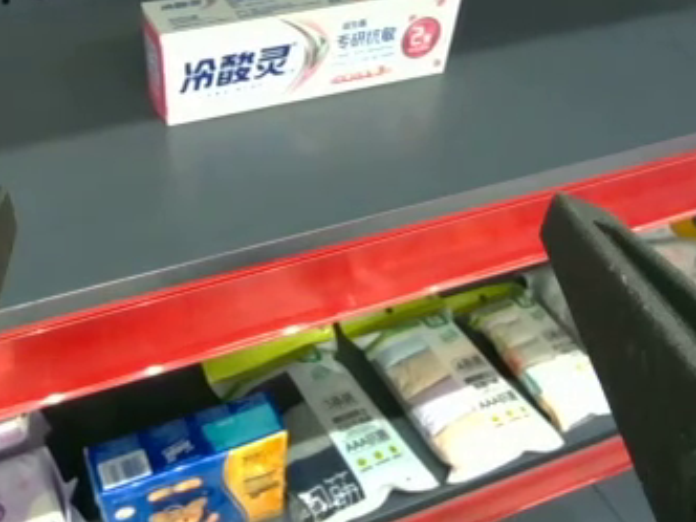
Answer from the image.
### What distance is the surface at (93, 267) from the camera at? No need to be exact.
31 centimeters

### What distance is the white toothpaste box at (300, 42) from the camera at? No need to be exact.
40 centimeters

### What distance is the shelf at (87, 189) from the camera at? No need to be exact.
35 centimeters

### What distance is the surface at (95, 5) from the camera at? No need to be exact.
51 centimeters

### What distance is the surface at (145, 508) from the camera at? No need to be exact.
55 centimeters

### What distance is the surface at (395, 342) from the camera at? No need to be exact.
81 centimeters

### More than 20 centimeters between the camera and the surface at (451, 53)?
Yep

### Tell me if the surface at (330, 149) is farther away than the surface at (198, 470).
Nope

